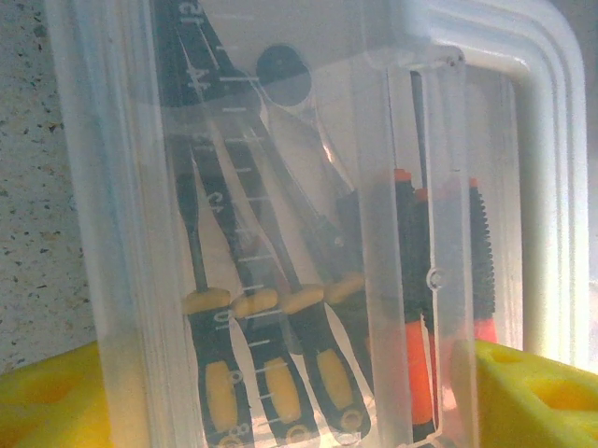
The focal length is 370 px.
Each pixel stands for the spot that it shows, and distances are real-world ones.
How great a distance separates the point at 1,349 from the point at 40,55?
11.9 cm

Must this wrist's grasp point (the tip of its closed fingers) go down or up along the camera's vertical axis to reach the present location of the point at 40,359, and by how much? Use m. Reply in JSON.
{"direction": "down", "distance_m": 0.022}

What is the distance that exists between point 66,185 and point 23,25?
6.4 cm

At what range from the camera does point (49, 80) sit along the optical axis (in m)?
0.15

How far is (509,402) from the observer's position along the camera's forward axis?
0.07 meters

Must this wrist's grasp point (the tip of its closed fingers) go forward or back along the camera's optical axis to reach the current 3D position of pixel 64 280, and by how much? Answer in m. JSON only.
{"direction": "forward", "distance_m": 0.060}

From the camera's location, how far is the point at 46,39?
0.487 ft

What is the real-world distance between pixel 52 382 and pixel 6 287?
0.10 meters

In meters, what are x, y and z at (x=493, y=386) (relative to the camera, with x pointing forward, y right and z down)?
(0.072, 0.039, 0.033)

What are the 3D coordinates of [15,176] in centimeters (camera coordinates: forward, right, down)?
(14.3, -11.3, -1.9)

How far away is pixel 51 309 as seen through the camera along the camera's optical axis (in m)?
0.15

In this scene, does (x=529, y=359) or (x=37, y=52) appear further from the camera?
(x=37, y=52)

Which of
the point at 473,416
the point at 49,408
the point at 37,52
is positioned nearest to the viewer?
the point at 49,408

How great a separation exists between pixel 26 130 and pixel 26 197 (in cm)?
2.7

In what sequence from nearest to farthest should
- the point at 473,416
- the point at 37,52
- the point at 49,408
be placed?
the point at 49,408, the point at 473,416, the point at 37,52

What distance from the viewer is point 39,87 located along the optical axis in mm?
147

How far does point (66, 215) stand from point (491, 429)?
0.17 m

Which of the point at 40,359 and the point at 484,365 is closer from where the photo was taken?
the point at 484,365

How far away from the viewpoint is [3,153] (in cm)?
14.1

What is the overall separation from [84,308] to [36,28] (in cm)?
11.8

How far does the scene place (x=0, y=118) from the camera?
5.54 inches

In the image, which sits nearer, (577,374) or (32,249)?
(577,374)

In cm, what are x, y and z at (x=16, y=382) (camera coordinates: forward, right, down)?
(6.8, -5.4, 3.0)

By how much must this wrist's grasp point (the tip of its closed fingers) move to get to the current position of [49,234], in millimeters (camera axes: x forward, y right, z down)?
(57, -105, -30)

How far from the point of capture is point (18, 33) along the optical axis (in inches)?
5.63

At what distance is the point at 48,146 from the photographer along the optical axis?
14.9 cm

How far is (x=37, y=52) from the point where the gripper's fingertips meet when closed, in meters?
0.16
